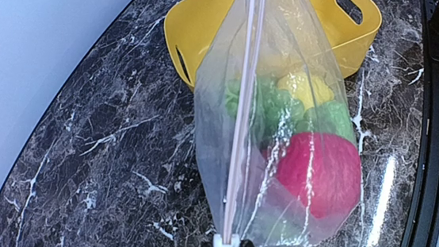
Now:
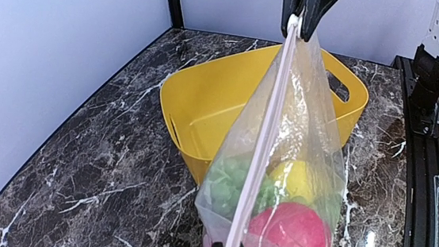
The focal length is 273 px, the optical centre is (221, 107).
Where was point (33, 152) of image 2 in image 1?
[51, 101]
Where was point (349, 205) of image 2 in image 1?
[363, 133]
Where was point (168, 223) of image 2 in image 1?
[182, 154]
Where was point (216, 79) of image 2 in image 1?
[222, 5]
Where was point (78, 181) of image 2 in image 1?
[95, 122]
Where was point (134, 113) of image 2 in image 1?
[144, 47]
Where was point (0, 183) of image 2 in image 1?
[23, 136]
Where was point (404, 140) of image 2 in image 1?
[422, 67]
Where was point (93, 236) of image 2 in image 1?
[113, 174]
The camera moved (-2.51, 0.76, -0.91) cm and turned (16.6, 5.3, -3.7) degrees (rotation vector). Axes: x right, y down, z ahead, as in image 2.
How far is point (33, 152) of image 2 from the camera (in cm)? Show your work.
Same point in image 1: (51, 101)
Lens distortion: too large to triangulate
Depth: about 51.5 cm
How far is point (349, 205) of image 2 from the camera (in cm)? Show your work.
Same point in image 1: (363, 133)
Lens distortion: too large to triangulate
Depth: about 37.1 cm
